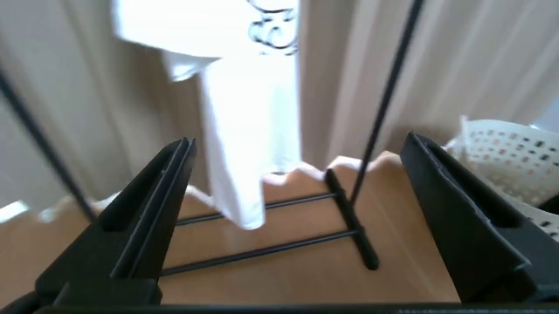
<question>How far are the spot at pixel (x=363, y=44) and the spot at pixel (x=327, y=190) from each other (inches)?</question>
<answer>21.3 in.</answer>
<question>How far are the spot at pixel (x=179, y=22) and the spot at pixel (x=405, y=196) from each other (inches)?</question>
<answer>42.3 in.</answer>
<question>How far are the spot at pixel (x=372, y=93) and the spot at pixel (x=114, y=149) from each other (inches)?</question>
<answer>33.8 in.</answer>
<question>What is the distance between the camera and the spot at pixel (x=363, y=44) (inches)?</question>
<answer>33.1 in.</answer>
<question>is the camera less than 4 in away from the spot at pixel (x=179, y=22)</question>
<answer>No.</answer>
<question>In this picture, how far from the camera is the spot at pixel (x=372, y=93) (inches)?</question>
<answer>38.3 in.</answer>
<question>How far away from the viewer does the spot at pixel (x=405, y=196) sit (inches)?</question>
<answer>43.3 in.</answer>
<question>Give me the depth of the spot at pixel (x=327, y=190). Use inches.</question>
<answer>43.7 in.</answer>
